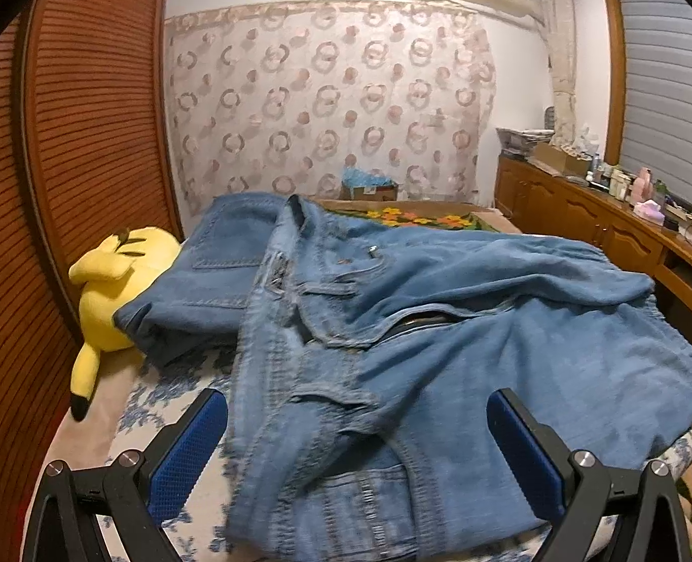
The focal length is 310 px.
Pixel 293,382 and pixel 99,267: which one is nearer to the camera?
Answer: pixel 293,382
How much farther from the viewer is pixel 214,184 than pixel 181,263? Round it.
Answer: 167 centimeters
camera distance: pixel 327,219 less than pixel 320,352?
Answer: no
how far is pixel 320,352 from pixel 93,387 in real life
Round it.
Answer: 56 centimeters
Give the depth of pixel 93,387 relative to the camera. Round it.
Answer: 45 centimeters
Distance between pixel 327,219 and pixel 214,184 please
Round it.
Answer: 193 centimeters
